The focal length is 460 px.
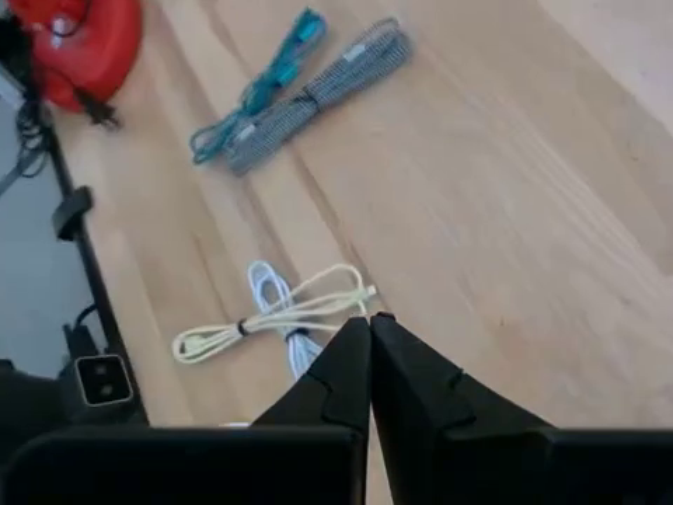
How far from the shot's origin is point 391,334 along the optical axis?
9.2 cm

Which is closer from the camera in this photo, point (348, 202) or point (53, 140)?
point (348, 202)

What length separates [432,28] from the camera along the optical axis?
0.32 m

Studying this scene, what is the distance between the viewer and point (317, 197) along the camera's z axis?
1.122ft

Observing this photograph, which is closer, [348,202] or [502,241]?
[502,241]

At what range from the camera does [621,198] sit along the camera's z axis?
0.26 m

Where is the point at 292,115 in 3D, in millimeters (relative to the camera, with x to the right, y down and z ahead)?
(-35, -106, 351)

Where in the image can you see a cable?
(271,316)

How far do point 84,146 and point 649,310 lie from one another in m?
0.51

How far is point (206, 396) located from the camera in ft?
1.17

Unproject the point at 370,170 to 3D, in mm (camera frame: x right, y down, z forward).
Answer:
(24, -59, 326)

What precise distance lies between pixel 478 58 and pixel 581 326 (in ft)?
0.60

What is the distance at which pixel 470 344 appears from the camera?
0.28 meters

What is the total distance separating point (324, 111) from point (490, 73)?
0.12m

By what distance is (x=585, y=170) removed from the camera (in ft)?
0.88

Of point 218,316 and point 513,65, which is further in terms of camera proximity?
point 218,316

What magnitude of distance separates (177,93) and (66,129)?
0.544ft

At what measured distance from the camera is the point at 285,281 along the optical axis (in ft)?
1.12
